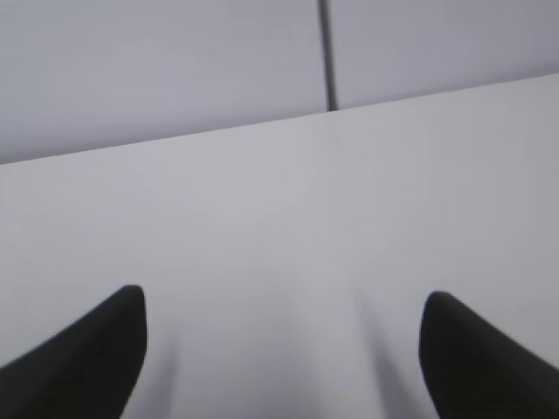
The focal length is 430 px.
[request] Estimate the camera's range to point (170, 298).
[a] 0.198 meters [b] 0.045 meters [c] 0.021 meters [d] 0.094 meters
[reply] [a] 0.198 meters
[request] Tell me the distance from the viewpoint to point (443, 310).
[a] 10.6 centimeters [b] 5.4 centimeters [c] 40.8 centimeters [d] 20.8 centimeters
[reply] [a] 10.6 centimeters
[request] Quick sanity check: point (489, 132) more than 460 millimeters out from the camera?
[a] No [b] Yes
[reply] [a] No
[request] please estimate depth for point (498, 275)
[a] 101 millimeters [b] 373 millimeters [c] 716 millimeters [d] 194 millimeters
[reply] [d] 194 millimeters
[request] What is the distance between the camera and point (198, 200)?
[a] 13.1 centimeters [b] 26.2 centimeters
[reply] [b] 26.2 centimeters
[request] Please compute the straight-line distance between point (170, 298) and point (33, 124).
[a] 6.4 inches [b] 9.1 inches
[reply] [b] 9.1 inches
